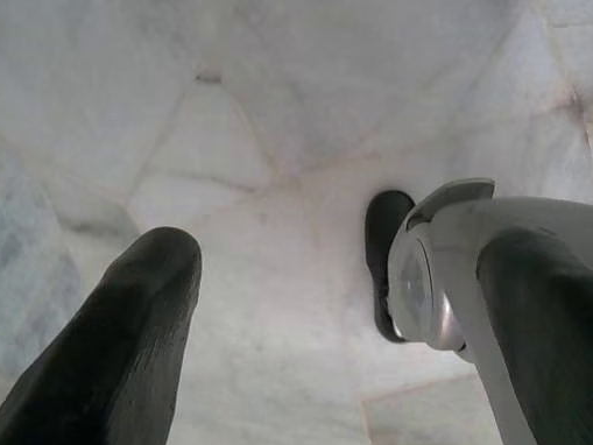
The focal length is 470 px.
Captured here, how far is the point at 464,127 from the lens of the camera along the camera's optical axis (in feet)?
1.897

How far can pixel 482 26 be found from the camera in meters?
0.567

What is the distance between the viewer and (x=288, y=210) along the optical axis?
0.600 m

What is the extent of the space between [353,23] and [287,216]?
0.248 meters

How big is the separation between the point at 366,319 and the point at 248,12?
41.4 cm

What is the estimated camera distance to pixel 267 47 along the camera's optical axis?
0.581 metres

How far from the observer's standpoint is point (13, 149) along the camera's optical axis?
1.999 feet

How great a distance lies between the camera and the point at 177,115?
0.595 m

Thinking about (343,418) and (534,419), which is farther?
(343,418)

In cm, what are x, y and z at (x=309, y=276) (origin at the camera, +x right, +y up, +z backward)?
(1.7, -7.1, -60.7)

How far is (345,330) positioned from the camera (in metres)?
0.614

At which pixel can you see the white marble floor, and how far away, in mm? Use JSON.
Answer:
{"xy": [281, 94], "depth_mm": 586}

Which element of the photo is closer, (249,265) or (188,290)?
(188,290)

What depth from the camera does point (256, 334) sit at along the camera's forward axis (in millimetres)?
617

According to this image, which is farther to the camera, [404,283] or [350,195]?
[350,195]

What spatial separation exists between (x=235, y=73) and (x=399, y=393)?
46.4cm

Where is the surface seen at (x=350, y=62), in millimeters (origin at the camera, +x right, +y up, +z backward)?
(66, 196, -578)

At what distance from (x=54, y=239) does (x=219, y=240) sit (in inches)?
8.70
